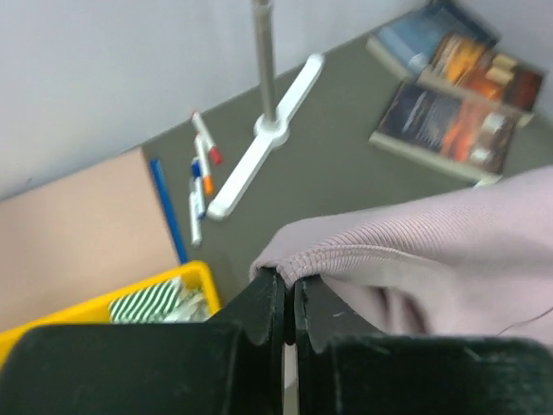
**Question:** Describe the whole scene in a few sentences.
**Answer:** A black gripper is holding a pale pinkish piece of fabric above a dark grey surface. Behind it are several markers, a white stand with a metal pole, and some books with dark covers. On the left are a flat tan panel and a yellow container with striped cloth in it.

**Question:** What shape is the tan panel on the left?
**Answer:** Flat and rectangular

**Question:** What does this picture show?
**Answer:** It shows a black gripper grasping light pinkish fabric over a grey surface with books, markers, a pole stand and a yellow container around it.

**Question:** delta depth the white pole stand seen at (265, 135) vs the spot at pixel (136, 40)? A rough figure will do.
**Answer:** Approximately 10 centimeters

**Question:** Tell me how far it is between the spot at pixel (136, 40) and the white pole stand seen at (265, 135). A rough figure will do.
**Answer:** Approximately 24 centimeters

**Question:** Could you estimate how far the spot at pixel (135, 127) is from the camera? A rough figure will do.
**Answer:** Approximately 65 centimeters

